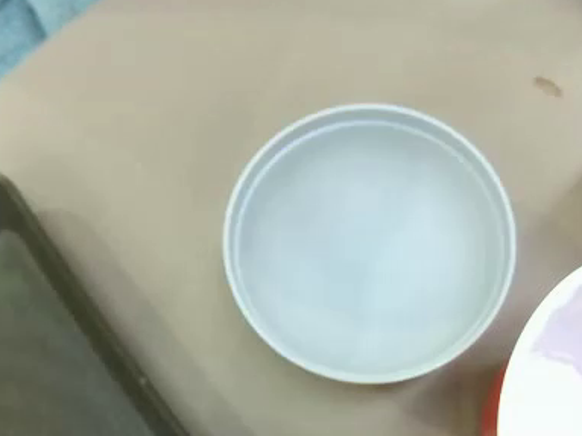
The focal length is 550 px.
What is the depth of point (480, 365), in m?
0.23
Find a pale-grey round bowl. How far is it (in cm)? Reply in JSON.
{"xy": [370, 242], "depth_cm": 25.0}
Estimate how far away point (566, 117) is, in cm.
24.9
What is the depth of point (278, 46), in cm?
28.4
